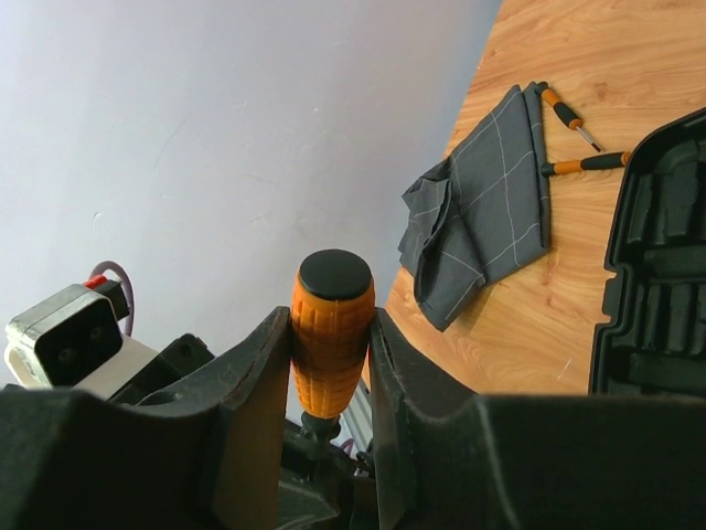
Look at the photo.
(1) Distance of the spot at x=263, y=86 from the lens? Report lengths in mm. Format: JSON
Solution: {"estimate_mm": 651}
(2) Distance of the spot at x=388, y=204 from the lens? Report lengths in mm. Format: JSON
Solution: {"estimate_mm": 741}
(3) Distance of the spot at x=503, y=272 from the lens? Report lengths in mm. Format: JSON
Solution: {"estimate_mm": 459}
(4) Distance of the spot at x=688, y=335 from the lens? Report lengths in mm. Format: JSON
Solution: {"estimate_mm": 256}
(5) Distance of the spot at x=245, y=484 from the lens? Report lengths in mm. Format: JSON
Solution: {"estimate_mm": 71}
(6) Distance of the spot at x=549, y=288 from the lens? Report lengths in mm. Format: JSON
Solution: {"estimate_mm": 401}
